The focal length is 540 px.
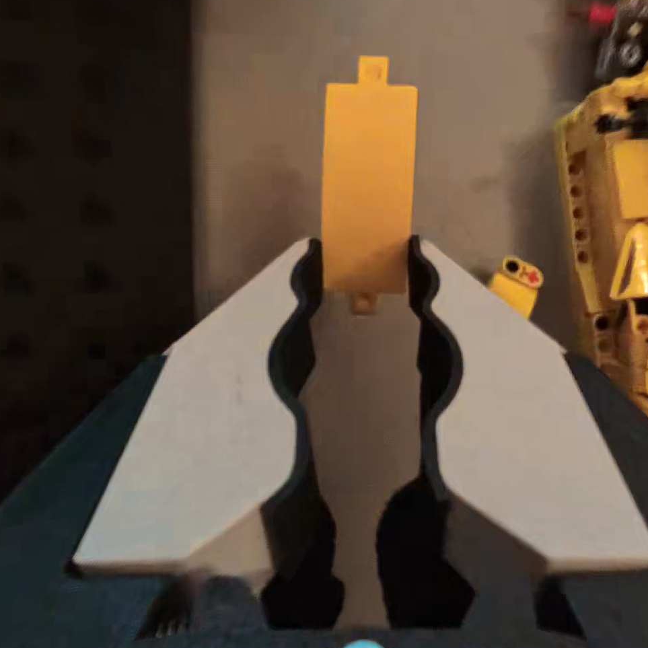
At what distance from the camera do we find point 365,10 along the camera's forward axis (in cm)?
19.1

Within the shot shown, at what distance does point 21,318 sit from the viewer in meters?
0.18

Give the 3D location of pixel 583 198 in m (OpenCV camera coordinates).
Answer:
(0.094, -0.046, 0.186)

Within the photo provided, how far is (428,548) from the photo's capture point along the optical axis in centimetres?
20.1

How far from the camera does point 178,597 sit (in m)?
0.07

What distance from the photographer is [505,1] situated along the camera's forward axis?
7.51 inches

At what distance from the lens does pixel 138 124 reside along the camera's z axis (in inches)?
6.95

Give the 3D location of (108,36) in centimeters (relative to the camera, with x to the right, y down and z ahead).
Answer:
(-6.7, -9.1, 17.4)

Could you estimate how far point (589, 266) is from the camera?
186mm

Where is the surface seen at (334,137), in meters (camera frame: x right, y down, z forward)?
(0.004, -0.050, 0.142)

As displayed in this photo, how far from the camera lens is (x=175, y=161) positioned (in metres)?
0.18

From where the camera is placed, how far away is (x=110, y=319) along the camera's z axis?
0.582 ft
